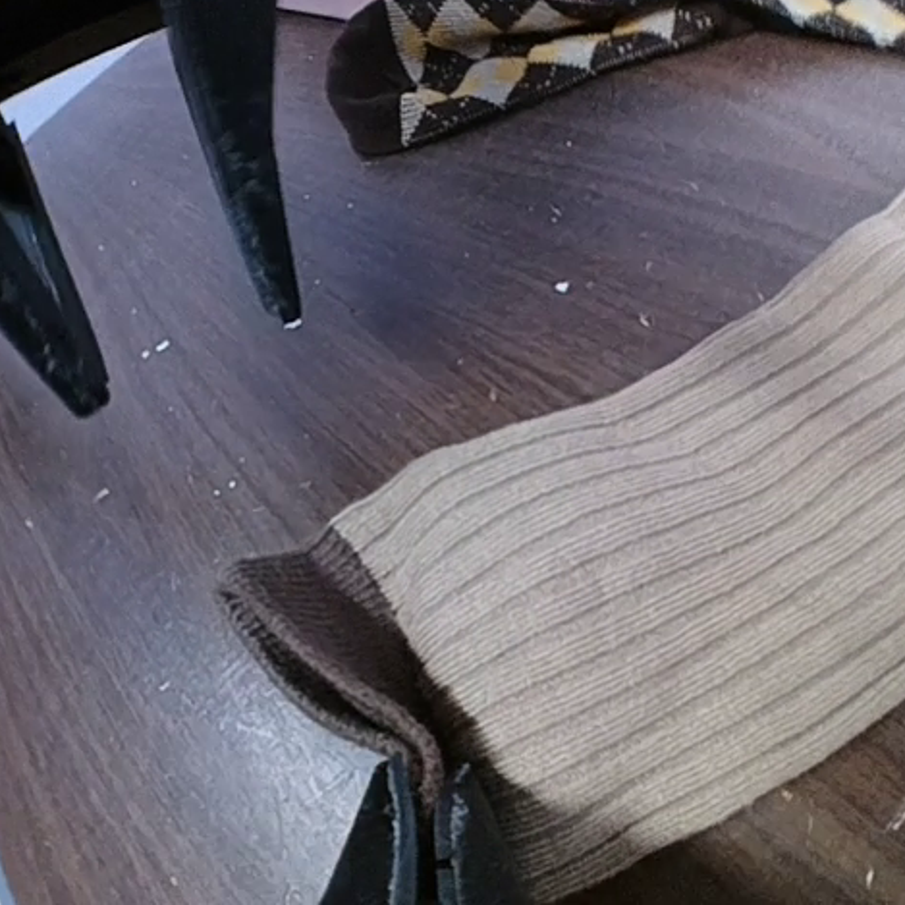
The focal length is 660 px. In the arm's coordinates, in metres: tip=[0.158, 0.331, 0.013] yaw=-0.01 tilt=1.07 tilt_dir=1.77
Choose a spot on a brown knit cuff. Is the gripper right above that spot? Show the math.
Brown knit cuff: pixel (311, 614)
Going straight down, the gripper lands at: (441, 791)
Error right in the picture ≈ -0.019 m
Error up in the picture ≈ 0.030 m
Picture right, in the arm's axes = (cos(yaw), sin(yaw)) = (cos(-0.01), sin(-0.01)) = (1.000, -0.010)
Picture up, in the arm's axes = (-sin(yaw), cos(yaw)) = (0.010, 1.000)
Move = error right · picture right + error up · picture up = -0.019 · (1.000, -0.010) + 0.030 · (0.010, 1.000) = (-0.019, 0.030) m
Goal = tip + move = (0.158, 0.331) + (-0.019, 0.030) = (0.139, 0.361) m
Distance to move = √((-0.019)² + 0.030²) = 0.036 m
Lined up (within 0.02 m)? 0.036 ≥ 0.02, so no
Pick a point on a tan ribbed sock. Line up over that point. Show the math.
Tan ribbed sock: pixel (641, 601)
Going straight down, the gripper lands at: (441, 791)
Error right in the picture ≈ 0.036 m
Error up in the picture ≈ 0.025 m
Picture right, in the arm's axes = (cos(yaw), sin(yaw)) = (cos(-0.01), sin(-0.01)) = (1.000, -0.010)
Picture up, in the arm's axes = (-sin(yaw), cos(yaw)) = (0.010, 1.000)
Move = error right · picture right + error up · picture up = 0.036 · (1.000, -0.010) + 0.025 · (0.010, 1.000) = (0.036, 0.025) m
Goal = tip + move = (0.158, 0.331) + (0.036, 0.025) = (0.194, 0.356) m
Distance to move = √(0.036² + 0.025²) = 0.044 m
Lined up before the move (within 0.02 m)? 0.044 ≥ 0.02, so no
